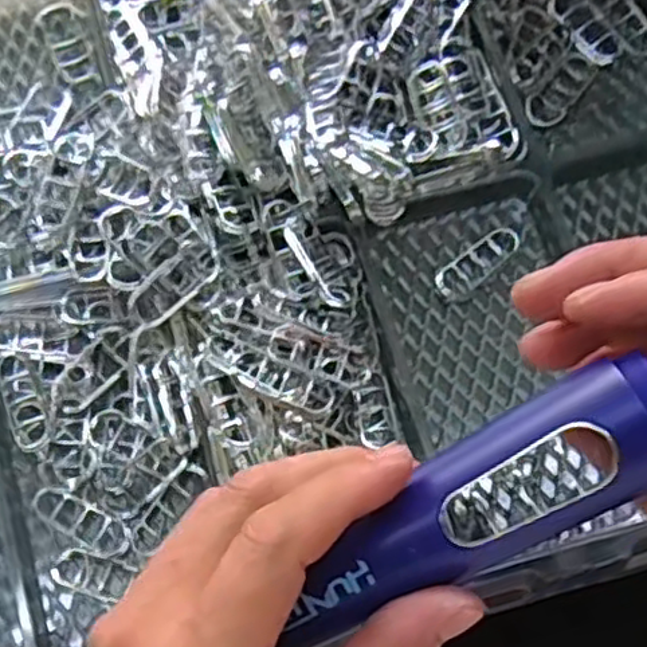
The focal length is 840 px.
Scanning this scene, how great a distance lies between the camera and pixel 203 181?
0.45 meters

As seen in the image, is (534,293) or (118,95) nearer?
(534,293)

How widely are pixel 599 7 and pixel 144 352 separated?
33.9 centimetres

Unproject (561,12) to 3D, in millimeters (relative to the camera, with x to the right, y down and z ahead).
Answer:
(138, -176, 537)

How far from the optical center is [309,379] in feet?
1.36

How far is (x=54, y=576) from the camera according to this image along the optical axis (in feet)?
1.28

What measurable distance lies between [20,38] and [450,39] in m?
0.25

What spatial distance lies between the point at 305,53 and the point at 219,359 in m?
0.17

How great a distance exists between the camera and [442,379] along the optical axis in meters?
0.45

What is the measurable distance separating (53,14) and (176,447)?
0.914 ft

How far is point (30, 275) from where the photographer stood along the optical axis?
0.44 meters

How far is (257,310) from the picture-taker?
16.86 inches

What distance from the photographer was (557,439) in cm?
22.6

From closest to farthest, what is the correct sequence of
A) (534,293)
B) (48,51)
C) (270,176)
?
(534,293), (270,176), (48,51)

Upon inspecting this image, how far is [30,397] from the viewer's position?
421mm

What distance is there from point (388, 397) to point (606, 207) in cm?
17.1

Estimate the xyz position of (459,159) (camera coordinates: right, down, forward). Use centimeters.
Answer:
(7.2, -8.4, 47.6)

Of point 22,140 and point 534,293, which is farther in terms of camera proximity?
point 22,140

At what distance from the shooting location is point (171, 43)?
482 mm

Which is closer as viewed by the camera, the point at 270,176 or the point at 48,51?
the point at 270,176

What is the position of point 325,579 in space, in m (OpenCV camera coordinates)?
(0.001, 0.075, 0.236)

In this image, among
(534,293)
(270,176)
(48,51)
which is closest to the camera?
(534,293)

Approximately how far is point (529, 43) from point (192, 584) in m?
0.41
